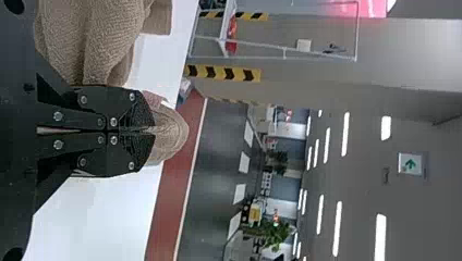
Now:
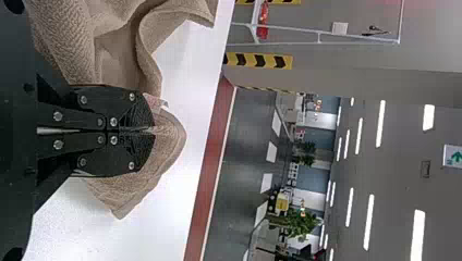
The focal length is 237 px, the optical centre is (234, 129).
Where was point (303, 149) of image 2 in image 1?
[276, 159]
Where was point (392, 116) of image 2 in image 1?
[355, 127]
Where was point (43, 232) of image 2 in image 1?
out of view
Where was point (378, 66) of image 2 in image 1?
[339, 81]
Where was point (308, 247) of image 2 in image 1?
[281, 257]
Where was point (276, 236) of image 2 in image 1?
[250, 247]
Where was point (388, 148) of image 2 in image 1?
[353, 156]
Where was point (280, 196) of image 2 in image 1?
[253, 206]
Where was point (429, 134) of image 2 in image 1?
[387, 143]
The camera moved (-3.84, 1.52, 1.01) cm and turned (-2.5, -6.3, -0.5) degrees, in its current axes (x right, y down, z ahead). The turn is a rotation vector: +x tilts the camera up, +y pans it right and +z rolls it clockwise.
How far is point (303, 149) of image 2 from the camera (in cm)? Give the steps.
Match in image 1: (276, 159)
Lens distortion: small
With the camera's turn undone = (276, 159) rotated by (2.5, 6.3, 0.5) degrees = (303, 150)
Shift in y = 150 − 149 = 1 px, too small to triangulate
Depth by eye ≈ 1457.3 cm
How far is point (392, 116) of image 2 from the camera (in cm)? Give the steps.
Match in image 1: (355, 127)
Lens distortion: small
With the camera's turn undone = (355, 127) rotated by (2.5, 6.3, 0.5) degrees = (390, 117)
Shift in x = 390 − 392 = -2 px, too small to triangulate
Depth by eye ≈ 542.5 cm
